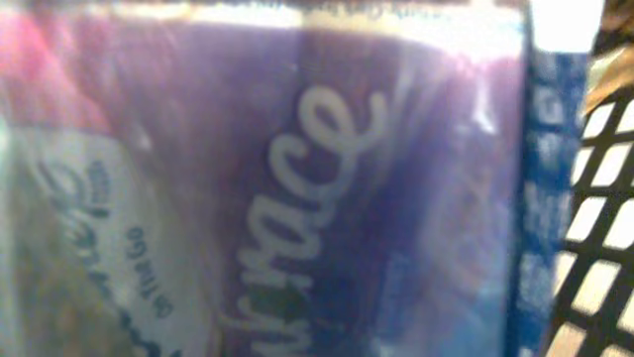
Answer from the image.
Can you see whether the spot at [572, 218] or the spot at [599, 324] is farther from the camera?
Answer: the spot at [572, 218]
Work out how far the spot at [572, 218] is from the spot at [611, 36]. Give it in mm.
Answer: 99 mm
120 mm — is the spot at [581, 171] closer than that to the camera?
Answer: no
